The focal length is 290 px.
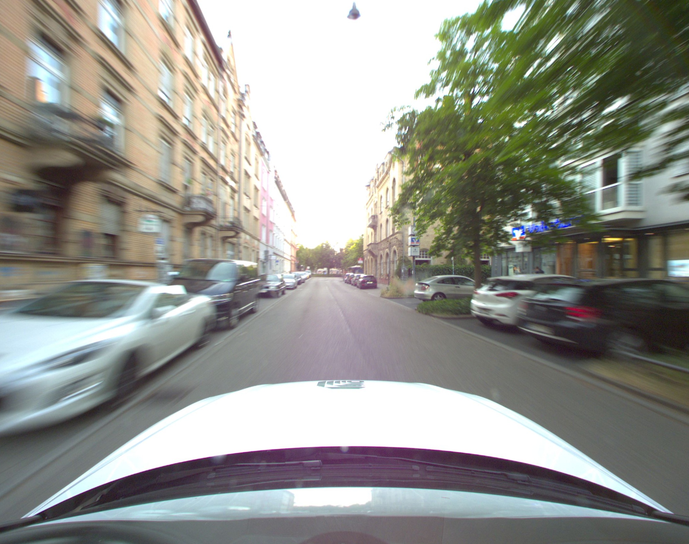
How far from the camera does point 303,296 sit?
18.0 metres

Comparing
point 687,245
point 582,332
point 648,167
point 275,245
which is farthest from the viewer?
point 275,245

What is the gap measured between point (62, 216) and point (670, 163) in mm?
14578

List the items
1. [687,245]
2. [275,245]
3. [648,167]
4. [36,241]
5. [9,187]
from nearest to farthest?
[648,167] → [9,187] → [36,241] → [687,245] → [275,245]

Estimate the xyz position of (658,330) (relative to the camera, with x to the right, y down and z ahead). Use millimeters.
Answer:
(5346, 988, 5068)

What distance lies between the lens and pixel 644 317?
16.5 feet

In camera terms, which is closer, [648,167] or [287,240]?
[648,167]

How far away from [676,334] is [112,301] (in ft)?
31.9

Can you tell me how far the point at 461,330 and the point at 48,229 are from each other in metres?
12.0

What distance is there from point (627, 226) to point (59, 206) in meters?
20.3

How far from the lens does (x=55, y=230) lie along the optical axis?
8.00m

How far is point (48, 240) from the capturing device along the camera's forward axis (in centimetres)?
793

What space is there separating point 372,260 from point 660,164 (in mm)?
38887

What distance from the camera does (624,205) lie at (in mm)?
11681

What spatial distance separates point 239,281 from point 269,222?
32.7 meters

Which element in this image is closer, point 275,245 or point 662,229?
point 662,229

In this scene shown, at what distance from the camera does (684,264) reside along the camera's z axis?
10.5 meters

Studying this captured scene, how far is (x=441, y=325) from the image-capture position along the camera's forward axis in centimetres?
852

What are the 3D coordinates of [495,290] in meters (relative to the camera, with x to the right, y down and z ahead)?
(4.08, 0.48, 7.92)

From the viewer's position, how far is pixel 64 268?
7915mm

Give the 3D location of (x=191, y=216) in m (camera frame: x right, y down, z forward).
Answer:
(-7.96, -2.87, 14.73)

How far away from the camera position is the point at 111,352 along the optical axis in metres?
3.05

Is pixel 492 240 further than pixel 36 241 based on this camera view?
Yes
